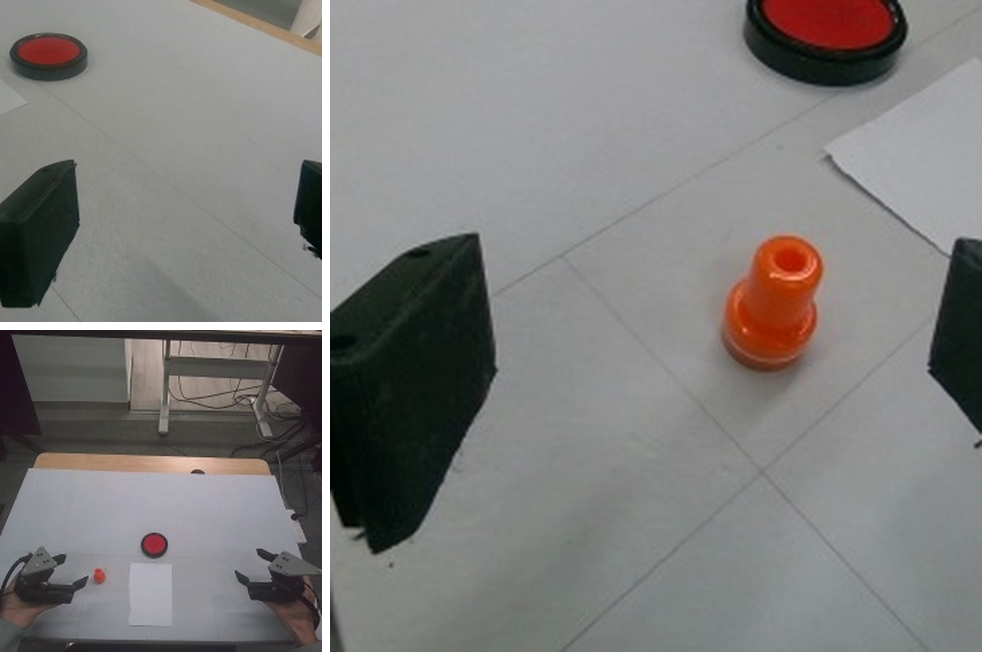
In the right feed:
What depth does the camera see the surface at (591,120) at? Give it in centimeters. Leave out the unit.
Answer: 21.8
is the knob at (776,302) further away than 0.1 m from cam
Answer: Yes
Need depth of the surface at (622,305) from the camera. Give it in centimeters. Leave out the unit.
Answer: 17.5
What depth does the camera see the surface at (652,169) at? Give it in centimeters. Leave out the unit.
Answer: 20.5
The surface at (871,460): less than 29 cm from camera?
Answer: Yes
